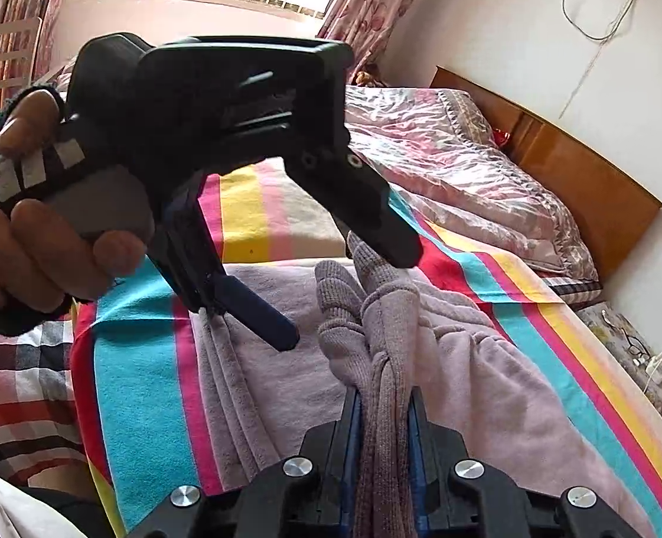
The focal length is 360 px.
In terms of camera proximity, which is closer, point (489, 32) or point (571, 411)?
point (571, 411)

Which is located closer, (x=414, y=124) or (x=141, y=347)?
(x=141, y=347)

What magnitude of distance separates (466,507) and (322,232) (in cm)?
33.8

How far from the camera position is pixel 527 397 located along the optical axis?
203 mm

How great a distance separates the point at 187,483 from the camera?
15.9cm

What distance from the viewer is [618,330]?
3.382ft

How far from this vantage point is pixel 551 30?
1343 millimetres

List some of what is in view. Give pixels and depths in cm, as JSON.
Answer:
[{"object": "striped sheet", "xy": [144, 390], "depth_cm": 19.4}, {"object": "pink quilt", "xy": [440, 154], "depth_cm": 147.8}]

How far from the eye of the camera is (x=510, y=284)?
1.502 feet

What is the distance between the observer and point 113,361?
0.202 metres

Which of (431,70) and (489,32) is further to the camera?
(431,70)

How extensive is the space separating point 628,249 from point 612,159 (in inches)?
16.39

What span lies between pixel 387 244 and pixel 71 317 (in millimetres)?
267

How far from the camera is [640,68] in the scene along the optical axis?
99.7 centimetres

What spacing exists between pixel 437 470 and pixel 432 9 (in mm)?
2759

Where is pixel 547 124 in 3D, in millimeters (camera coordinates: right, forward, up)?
(999, 1421, 732)

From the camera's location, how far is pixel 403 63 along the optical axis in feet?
7.453

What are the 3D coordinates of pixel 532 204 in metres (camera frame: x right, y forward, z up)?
(0.740, 1.196, 0.262)
